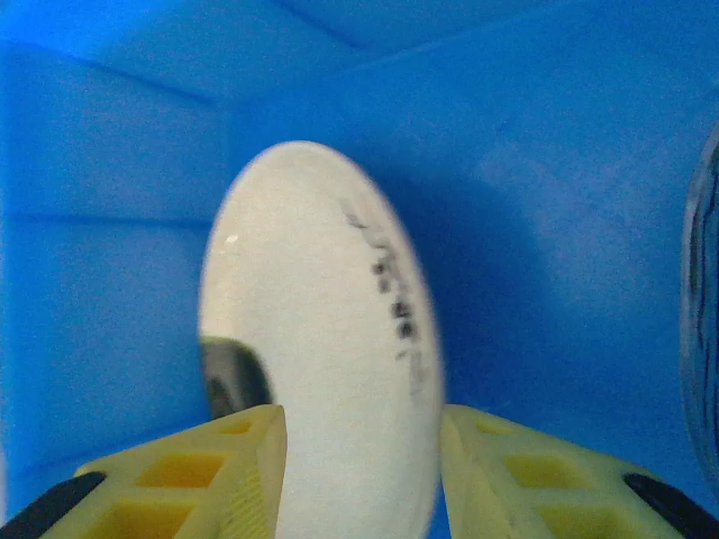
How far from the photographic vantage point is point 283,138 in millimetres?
193

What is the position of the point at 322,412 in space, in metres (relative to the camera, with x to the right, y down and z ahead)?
(-0.013, 0.054, 0.167)

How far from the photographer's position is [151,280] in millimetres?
194

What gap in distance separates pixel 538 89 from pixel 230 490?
12.6 centimetres

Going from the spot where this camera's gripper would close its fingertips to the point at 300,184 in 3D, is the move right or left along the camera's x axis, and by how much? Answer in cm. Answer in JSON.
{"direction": "left", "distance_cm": 2.2}

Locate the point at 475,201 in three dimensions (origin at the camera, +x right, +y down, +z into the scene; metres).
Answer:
(0.038, -0.022, 0.140)

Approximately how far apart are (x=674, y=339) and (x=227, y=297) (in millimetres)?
162

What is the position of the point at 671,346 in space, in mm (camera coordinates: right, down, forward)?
(79, 19, 109)

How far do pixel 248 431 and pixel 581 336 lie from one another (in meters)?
0.094

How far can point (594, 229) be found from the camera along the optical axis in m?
0.119

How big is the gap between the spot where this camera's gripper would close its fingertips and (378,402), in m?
0.056

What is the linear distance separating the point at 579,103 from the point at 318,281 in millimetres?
101

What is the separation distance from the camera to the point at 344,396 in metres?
0.160

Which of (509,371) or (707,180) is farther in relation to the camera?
(509,371)

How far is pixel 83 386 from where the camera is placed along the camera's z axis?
17.5 cm

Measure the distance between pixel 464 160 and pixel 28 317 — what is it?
0.165 m

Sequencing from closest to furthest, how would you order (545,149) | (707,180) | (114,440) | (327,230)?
(707,180) → (545,149) → (327,230) → (114,440)

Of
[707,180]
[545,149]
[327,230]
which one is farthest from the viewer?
[327,230]

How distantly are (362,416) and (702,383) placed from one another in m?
0.098

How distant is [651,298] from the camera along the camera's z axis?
112mm

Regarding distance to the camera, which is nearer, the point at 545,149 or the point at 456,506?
the point at 456,506

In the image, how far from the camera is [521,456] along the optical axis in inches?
2.77

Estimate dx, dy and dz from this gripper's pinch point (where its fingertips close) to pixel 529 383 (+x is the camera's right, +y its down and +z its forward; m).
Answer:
(0.050, 0.000, 0.038)

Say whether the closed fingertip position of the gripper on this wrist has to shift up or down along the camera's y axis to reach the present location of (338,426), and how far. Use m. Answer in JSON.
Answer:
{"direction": "down", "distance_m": 0.024}

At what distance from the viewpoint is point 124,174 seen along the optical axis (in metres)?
0.183

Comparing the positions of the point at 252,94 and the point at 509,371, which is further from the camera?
the point at 252,94

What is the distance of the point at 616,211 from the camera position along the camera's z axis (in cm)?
11.6
